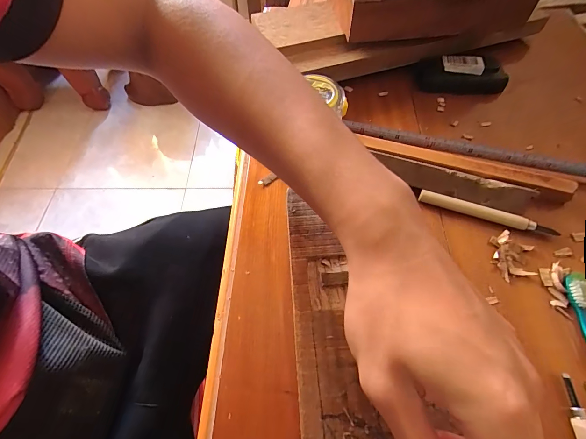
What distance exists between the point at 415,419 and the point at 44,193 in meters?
1.501

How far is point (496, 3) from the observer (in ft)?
1.145

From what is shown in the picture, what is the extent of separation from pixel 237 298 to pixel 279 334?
1.87 inches

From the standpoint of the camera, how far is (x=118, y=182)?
4.104ft

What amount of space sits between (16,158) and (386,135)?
1747 mm

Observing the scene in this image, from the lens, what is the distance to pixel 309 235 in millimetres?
252

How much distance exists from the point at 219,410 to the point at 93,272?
0.232 metres

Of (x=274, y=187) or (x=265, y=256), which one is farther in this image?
(x=274, y=187)

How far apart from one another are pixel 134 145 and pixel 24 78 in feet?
2.242

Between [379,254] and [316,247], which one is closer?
[379,254]

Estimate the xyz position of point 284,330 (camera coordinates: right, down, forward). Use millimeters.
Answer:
(-7, 92, 255)

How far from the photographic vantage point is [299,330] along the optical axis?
21.5cm

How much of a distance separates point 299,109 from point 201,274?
0.279 meters

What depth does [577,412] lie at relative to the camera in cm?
21.6

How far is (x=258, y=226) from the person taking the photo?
0.985 feet

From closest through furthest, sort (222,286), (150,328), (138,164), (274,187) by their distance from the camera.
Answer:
(222,286), (274,187), (150,328), (138,164)

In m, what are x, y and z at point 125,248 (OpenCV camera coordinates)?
(-0.212, 0.036, 0.390)

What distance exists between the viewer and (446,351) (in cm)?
12.5

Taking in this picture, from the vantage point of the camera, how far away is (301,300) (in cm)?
22.6

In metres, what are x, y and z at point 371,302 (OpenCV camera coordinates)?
(0.037, 0.039, 0.145)

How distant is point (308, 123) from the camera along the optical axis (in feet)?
0.564

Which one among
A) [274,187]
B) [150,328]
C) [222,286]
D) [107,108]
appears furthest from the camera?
[107,108]

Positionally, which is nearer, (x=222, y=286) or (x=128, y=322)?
(x=222, y=286)
